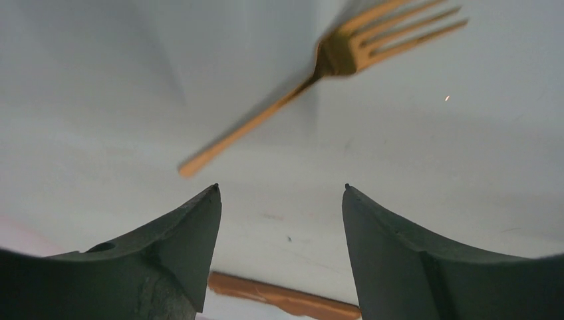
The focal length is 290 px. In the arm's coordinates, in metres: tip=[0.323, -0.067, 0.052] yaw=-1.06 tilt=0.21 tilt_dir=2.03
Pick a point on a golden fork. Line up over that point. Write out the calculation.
Golden fork: at (351, 49)
Going straight down, the gripper lands at: (296, 134)
Offset right in the image ≈ 0.023 m
Offset up in the image ≈ 0.060 m
Image right, in the arm's axes = (cos(yaw), sin(yaw)) = (cos(-1.06), sin(-1.06)) = (0.489, -0.872)
Image up, in the arm's axes = (-sin(yaw), cos(yaw)) = (0.872, 0.489)
Move = offset right · image right + offset up · image up = 0.023 · (0.489, -0.872) + 0.060 · (0.872, 0.489) = (0.064, 0.009) m
Goal = tip + move = (0.323, -0.067) + (0.064, 0.009) = (0.387, -0.058) m
Length of the move = √(0.064² + 0.009²) = 0.065 m
Lined up already (within 0.02 m)? 0.065 ≥ 0.02, so no
